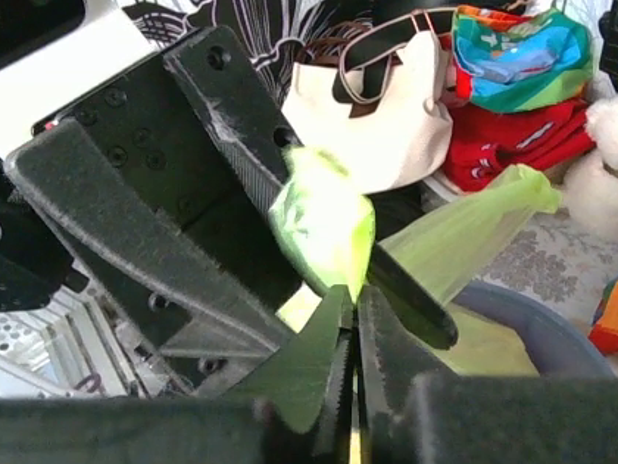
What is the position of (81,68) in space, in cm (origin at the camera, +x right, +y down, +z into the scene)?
(-6.9, -5.0, 17.8)

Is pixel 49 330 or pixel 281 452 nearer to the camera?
pixel 281 452

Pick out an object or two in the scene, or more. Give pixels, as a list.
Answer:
- bag (477,230)

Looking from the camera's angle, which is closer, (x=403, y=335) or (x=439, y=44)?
(x=403, y=335)

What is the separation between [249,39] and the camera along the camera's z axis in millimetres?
833

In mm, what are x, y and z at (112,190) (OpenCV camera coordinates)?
(-53, -11, 160)

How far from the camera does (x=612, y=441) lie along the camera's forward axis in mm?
31

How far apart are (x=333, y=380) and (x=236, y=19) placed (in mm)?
792

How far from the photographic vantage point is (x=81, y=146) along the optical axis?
16.1 centimetres

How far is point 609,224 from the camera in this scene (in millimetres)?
718

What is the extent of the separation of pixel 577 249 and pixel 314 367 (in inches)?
29.74

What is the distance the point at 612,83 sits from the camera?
753mm

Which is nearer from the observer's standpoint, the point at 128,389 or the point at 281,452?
the point at 281,452

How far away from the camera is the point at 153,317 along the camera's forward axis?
16.6 cm

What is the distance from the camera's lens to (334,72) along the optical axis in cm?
83.2

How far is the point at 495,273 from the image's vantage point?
76.1 cm

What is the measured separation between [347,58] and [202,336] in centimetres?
68.7

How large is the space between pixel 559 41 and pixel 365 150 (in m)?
0.308
